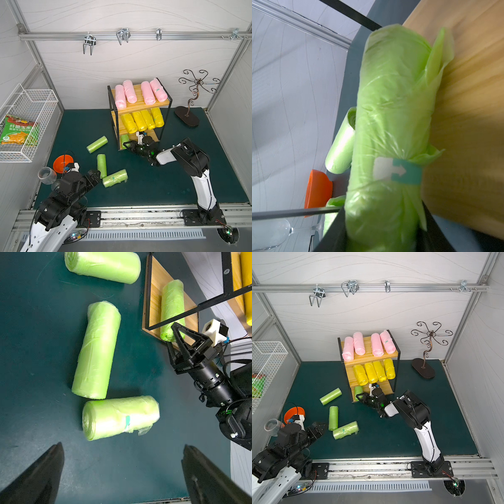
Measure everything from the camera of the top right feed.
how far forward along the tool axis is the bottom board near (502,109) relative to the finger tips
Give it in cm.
0.8 centimetres
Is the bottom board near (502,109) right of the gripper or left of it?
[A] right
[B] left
A
